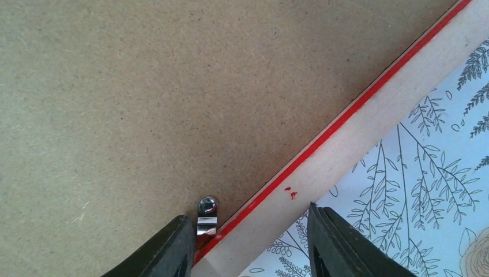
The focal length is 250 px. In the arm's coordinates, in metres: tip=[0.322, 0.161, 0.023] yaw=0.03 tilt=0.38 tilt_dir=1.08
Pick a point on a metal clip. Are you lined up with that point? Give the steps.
Metal clip: at (207, 214)
Where the gripper would land: (250, 228)
Gap right in the image ≈ -0.017 m
Gap up in the image ≈ 0.005 m
Image right, in the arm's axes = (cos(yaw), sin(yaw)) = (cos(0.03), sin(0.03)) = (1.000, 0.030)
Image up, in the arm's axes = (-sin(yaw), cos(yaw)) = (-0.030, 1.000)
Move = gap right * image right + gap up * image up = -0.017 * (1.000, 0.030) + 0.005 * (-0.030, 1.000) = (-0.017, 0.004) m
Target = tip + move = (0.322, 0.161) + (-0.017, 0.004) = (0.305, 0.165) m
Length of the move = sqrt((-0.017)^2 + 0.004^2) = 0.017 m
Lined up (within 0.02 m)? 0.017 < 0.02, so yes
